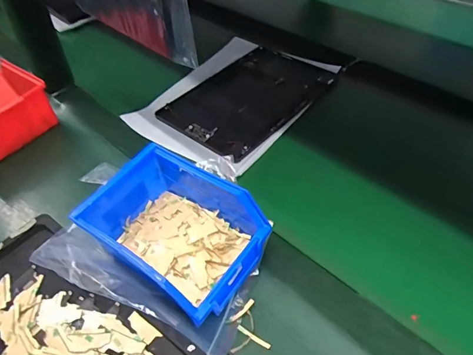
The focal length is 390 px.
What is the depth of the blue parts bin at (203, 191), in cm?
36.7
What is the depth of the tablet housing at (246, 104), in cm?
56.5
